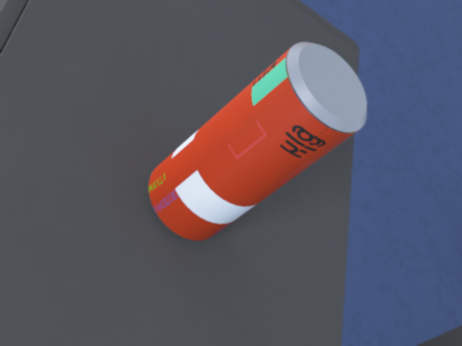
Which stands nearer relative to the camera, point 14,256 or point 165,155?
point 14,256

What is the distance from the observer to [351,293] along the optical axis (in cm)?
286.9

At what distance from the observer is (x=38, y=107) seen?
1.487ft

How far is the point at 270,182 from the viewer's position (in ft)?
1.38

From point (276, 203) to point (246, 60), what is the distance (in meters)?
0.12

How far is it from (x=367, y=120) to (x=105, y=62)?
3072 mm

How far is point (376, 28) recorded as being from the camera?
12.999 ft

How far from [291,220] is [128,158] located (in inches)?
4.93

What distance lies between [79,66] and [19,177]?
3.78 inches

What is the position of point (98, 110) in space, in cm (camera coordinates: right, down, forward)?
(-7.9, -3.7, 48.0)

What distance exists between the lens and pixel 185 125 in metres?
0.52

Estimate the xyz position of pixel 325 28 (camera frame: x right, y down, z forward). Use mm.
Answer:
(80, -124, 690)

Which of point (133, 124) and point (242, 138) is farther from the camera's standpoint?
point (133, 124)

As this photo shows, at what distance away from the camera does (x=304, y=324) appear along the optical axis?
0.50 m

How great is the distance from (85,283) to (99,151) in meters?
0.09

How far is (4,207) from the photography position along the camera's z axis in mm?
408

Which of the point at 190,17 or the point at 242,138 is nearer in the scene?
the point at 242,138

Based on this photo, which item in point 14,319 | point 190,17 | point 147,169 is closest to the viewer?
point 14,319

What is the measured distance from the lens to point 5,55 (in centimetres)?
45.7

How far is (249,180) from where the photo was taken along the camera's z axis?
1.380 ft

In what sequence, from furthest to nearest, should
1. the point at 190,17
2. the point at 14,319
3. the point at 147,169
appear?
the point at 190,17 > the point at 147,169 > the point at 14,319

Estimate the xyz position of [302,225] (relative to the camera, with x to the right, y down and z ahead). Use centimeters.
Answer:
(4.8, 3.6, 54.4)

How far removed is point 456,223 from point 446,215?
64 mm
